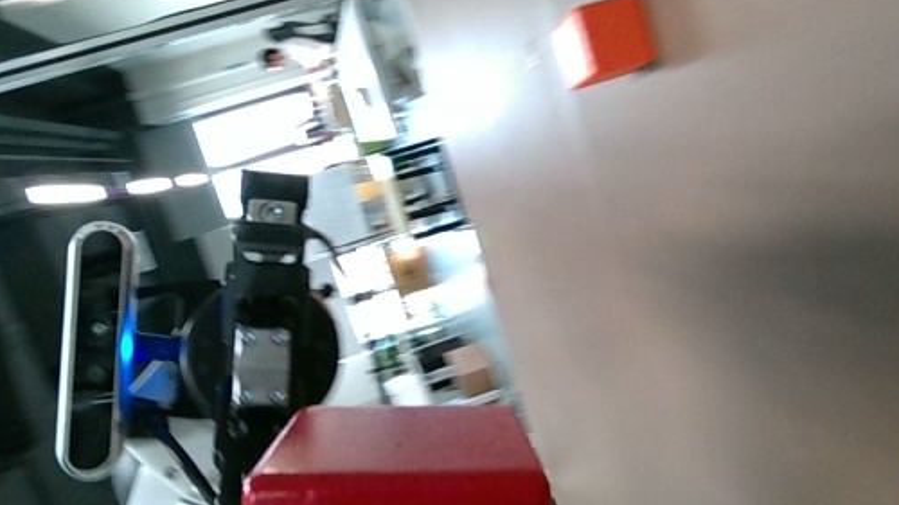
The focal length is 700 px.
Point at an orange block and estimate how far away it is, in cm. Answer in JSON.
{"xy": [603, 40], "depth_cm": 47.5}
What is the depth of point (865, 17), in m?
0.299
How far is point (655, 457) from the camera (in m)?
0.745
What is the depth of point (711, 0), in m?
0.402
